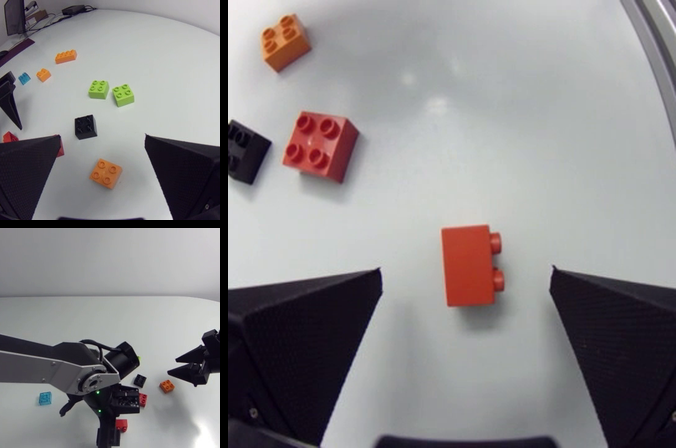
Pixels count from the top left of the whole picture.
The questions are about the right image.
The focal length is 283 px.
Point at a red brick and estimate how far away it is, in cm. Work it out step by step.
Pixel: (469, 264)
Endpoints: (469, 225), (475, 305)
Size in the image = sqrt((475 - 469)^2 + (305 - 225)^2) = 80 px
Actual size ≈ 3.2 cm
Depth = focal length * actual size / size in the image = 283 * 3.2 / 80 = 11.3 cm
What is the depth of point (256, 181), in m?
0.145
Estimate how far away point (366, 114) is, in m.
0.150
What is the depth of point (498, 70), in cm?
15.4
